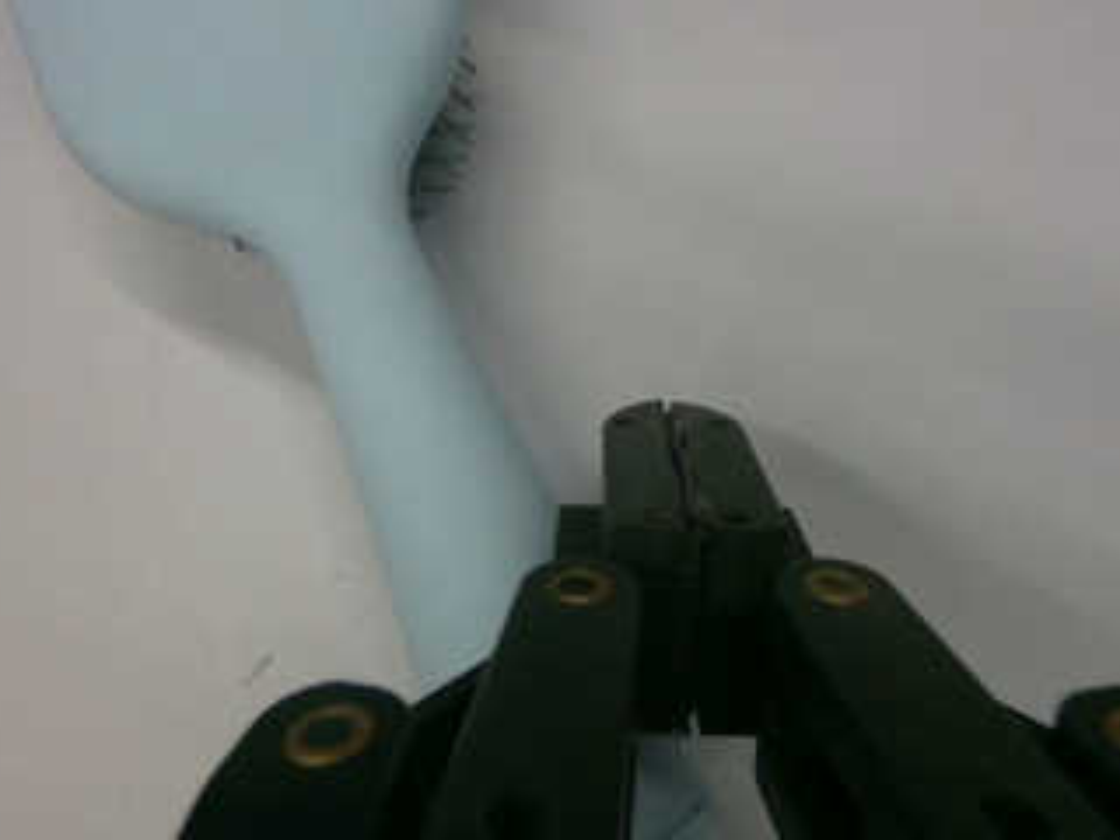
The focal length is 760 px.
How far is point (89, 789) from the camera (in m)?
0.122
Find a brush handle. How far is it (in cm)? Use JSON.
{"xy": [460, 505], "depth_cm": 10.5}
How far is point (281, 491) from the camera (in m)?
0.133
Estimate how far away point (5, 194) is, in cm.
16.0
